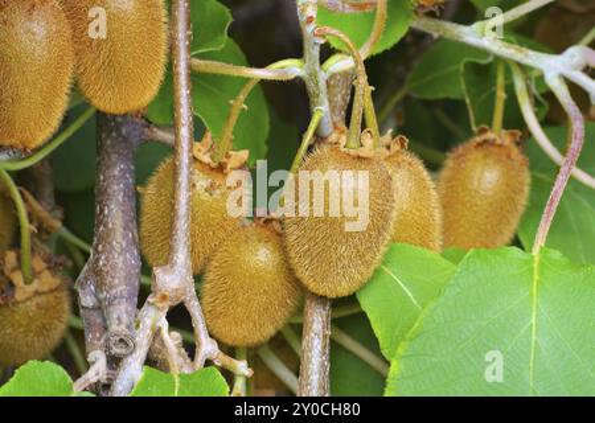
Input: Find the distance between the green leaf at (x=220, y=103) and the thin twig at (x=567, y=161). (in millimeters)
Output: 172
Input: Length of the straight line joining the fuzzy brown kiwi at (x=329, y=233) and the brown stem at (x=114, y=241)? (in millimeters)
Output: 115
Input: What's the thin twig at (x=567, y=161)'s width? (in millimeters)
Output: 6
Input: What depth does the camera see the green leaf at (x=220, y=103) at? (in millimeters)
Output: 873
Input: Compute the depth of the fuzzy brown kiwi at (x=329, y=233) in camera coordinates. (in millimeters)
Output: 767
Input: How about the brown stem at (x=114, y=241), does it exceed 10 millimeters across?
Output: Yes
